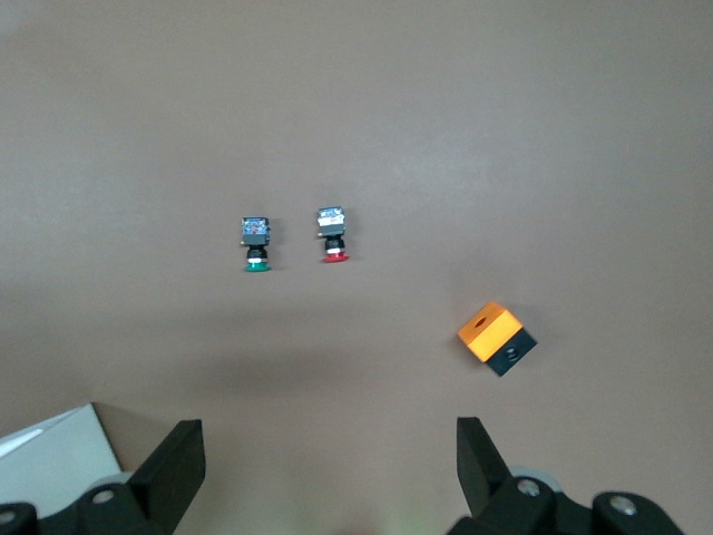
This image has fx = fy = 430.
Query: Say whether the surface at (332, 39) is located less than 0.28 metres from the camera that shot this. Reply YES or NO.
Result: NO
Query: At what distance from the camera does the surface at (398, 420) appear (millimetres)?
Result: 677 millimetres or so.
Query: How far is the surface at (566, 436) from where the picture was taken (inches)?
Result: It's about 26.5 inches away.
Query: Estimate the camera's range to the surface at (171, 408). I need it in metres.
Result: Estimated at 0.680 metres.
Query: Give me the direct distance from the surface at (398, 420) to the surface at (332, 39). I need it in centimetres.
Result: Somewhere around 58.1 centimetres.
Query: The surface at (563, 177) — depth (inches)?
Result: I'd estimate 24.9 inches.
